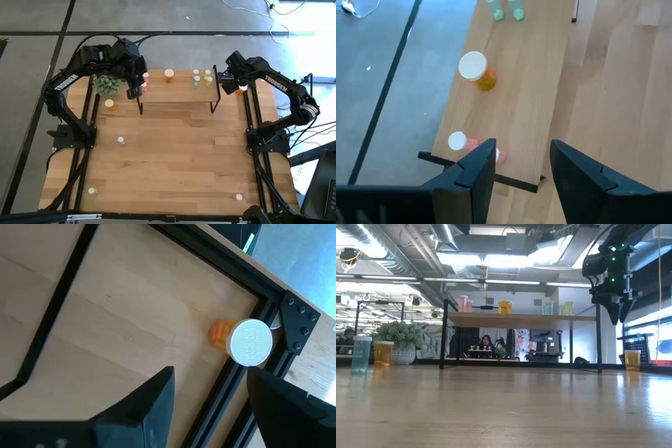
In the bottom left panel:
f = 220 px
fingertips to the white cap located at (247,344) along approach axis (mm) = 93
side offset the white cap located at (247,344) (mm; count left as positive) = -45
